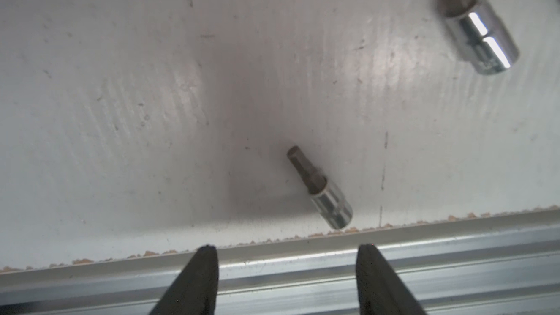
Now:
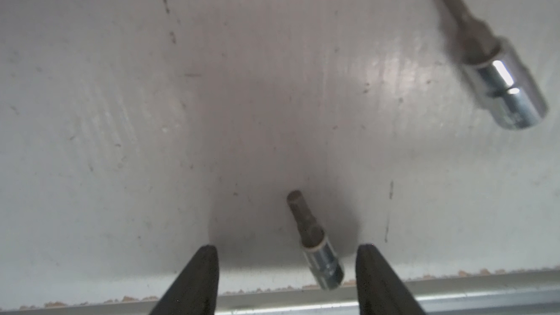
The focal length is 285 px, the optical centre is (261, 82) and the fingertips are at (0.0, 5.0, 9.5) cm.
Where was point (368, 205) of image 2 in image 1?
[365, 155]
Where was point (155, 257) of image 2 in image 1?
[174, 211]
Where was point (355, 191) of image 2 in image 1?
[354, 141]
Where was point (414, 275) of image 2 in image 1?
[409, 221]
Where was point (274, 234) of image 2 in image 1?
[282, 185]
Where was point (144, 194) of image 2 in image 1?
[164, 151]
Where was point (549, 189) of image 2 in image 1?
[526, 134]
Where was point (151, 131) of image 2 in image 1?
[170, 90]
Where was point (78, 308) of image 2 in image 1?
[104, 264]
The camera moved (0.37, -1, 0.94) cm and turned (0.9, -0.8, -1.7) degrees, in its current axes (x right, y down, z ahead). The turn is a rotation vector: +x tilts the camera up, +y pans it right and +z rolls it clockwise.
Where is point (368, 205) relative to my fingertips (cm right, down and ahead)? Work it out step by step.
In image 1: (365, 155)
Lens distortion: small
Corrected for the turn = (365, 155) rotated by (-0.9, 0.8, 1.7) degrees = (368, 163)
Parallax in y = 163 - 205 = -42 px
Pixels from centre = 163 - 82 = 81 px
Depth = (focal length * move down - pixels from centre * move ahead) / parallax = (285 * (-1) - 81 * 0.94) / (-42) = (-285 - 76.14) / (-42) = -361.14 / (-42) = 8.6 cm
Right of the camera: about 3.2 cm
Down from the camera: about 3.5 cm
From the fingertips = (right, down, depth) - fingertips = (3.2, 3.5, 8.6) - (0.0, 5.0, 9.5) = (3.2, -1.5, -0.9) cm
Between the fingers? no
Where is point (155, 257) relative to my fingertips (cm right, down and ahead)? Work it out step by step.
In image 1: (174, 211)
Lens distortion: small
Corrected for the turn = (174, 211) rotated by (-0.9, 0.8, 1.7) degrees = (174, 213)
Parallax in y = 213 - 257 = -44 px
Pixels from centre = 213 - 82 = 131 px
Depth = (focal length * move down - pixels from centre * move ahead) / parallax = (285 * (-1) - 131 * 0.94) / (-44) = (-285 - 123.14) / (-44) = -408.14 / (-44) = 9.3 cm
Right of the camera: about -3.5 cm
Down from the camera: about 5.3 cm
From the fingertips = (right, down, depth) - fingertips = (-3.5, 5.3, 9.3) - (0.0, 5.0, 9.5) = (-3.5, 0.3, -0.2) cm
Between the fingers? maybe
